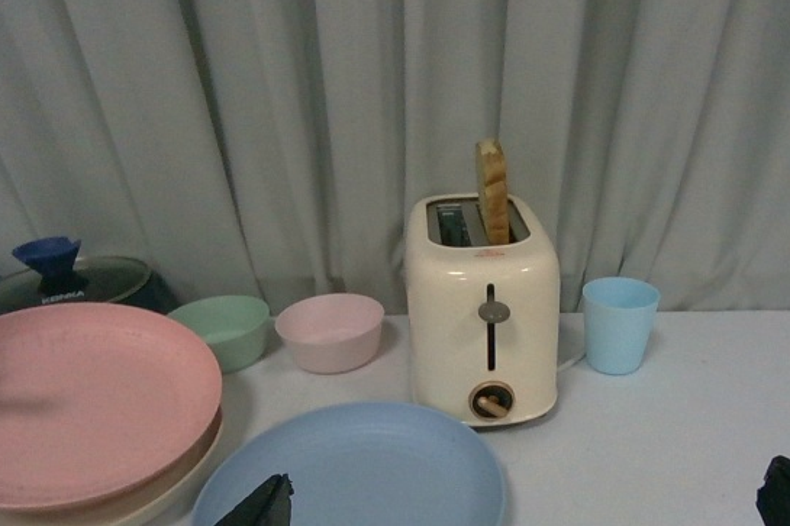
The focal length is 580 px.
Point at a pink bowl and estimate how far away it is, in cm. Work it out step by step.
Position in the image: (344, 341)
Endpoints: (279, 333), (380, 333)
Apparent span = 380 − 279 = 101 px
Physical span ≈ 11.2 cm
Distance from the camera = focal length × physical span ÷ apparent span = 580 × 11.2 ÷ 101 = 64.3 cm
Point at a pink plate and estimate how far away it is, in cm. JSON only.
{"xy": [105, 389], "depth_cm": 52.2}
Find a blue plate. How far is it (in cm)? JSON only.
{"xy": [399, 502], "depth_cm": 44.7}
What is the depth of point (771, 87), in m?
0.561
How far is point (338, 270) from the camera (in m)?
0.683
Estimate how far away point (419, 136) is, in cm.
57.7
